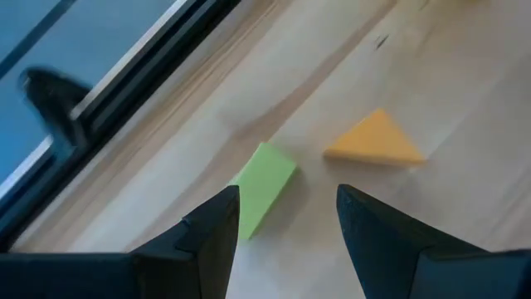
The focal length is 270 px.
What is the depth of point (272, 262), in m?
0.185
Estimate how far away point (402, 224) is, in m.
0.071
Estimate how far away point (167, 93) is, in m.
0.218
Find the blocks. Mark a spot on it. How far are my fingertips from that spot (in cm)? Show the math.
Where the fingertips would meet: pixel (292, 199), depth ≈ 11.0 cm
Blocks: pixel (265, 184), depth ≈ 18.1 cm
Forward = object depth - fingertip depth = 18.1 - 11.0 = 7.1 cm
Right of the fingertips ≈ -1.2 cm
Down from the fingertips ≈ 0.3 cm
Straight-line distance = sqrt(forward^2 + right^2 + down^2) = sqrt(7.1^2 + (-1.2)^2 + 0.3^2) = 7.2 cm
